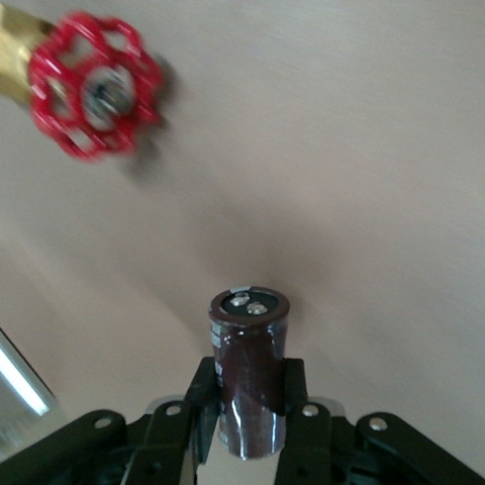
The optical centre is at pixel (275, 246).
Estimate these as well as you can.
Can you work out the 3D position of the red handwheel valve relative to the camera? Please use x right, y down, z forward and give the numbers in cm. (-6.2, -5.0, 13.4)
Please provide the camera-relative position of the dark brown cylindrical capacitor as an (x, y, z) triple in cm, using the convention x right, y down, z forward. (-1.0, 2.3, 13.5)
